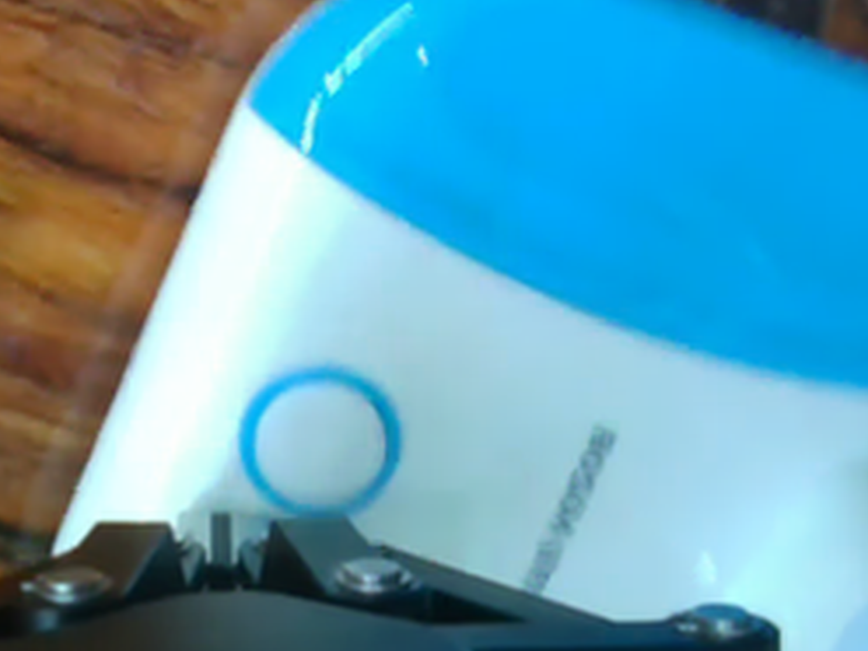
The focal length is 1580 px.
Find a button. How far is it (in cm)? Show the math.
Position in the image: (323, 414)
Opposite edges: (239, 442), (397, 442)
Span in pixels = 397 - 239 = 158 px
True span ≈ 2.5 cm
Distance from the camera = focal length * true span / span in pixels = 1580 * 2.5 / 158 = 25.0 cm
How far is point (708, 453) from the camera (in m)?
0.27
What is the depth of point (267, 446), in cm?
25.2
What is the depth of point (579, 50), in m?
0.25
